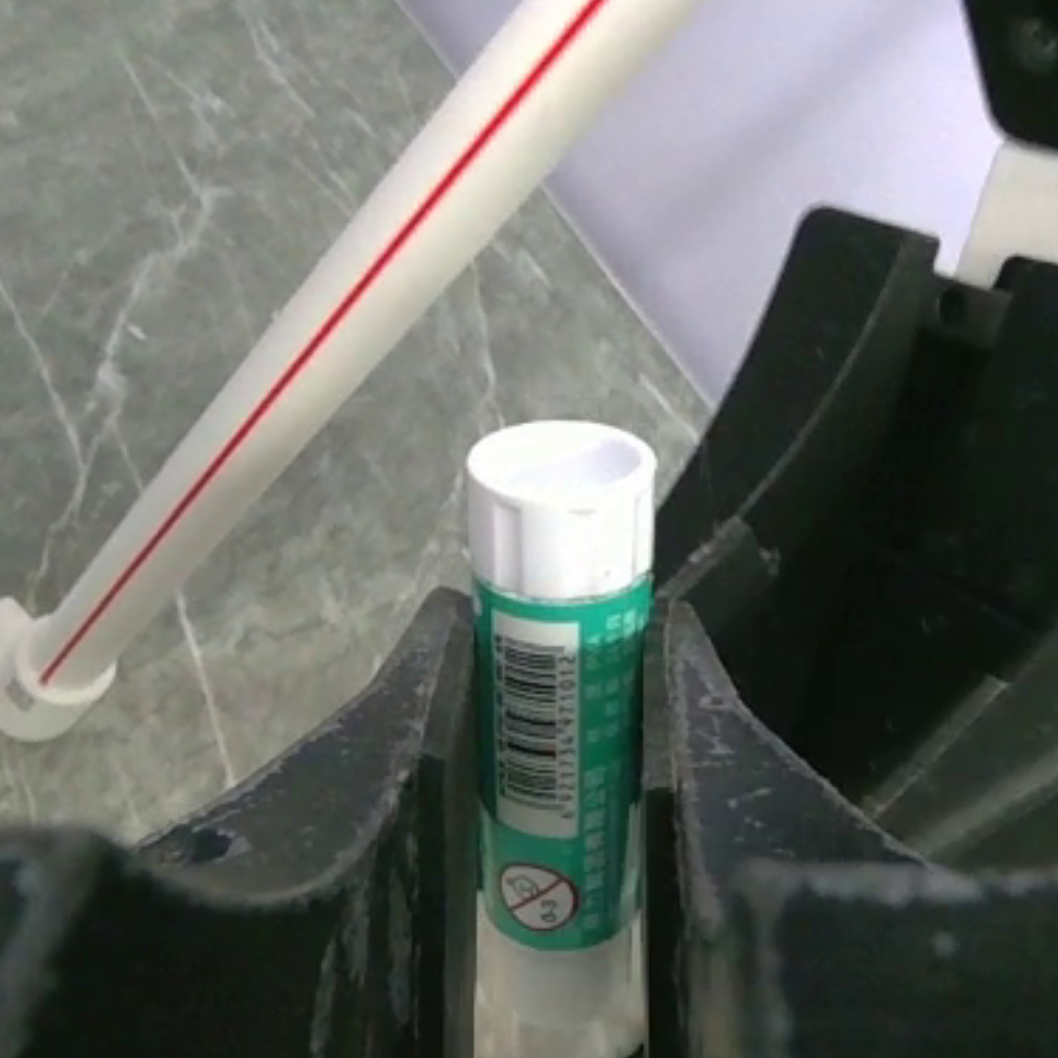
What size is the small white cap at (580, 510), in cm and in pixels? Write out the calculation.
True span ≈ 1.8 cm
Opposite edges: (469, 510), (653, 510)
Span in the image = 653 - 469 = 184 px
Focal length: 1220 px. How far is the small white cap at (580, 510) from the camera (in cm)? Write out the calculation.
Distance from the camera = focal length · true span / span in the image = 1220 · 1.8 / 184 = 11.9 cm
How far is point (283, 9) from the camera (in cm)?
74.4
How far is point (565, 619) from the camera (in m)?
0.120
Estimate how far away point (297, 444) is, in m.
0.308
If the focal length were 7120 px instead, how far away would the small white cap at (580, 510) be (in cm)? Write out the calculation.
Distance from the camera = focal length · true span / span in the image = 7120 · 1.8 / 184 = 69.7 cm
